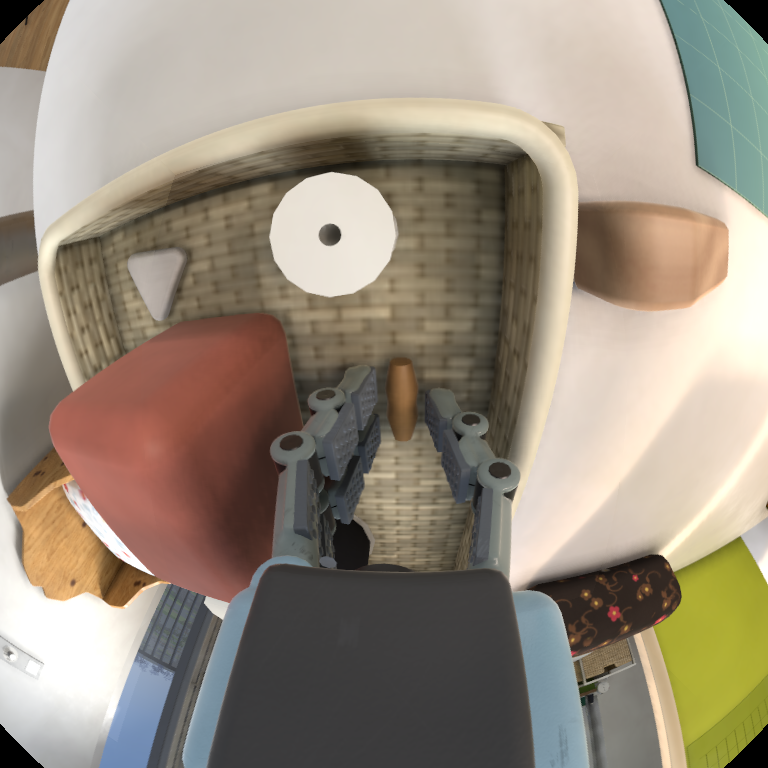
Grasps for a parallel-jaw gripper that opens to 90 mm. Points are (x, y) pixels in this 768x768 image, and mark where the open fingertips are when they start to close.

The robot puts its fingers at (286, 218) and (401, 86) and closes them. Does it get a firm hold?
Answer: No

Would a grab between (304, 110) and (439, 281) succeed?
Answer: No

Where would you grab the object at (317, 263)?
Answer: [[345, 157], [349, 309]]

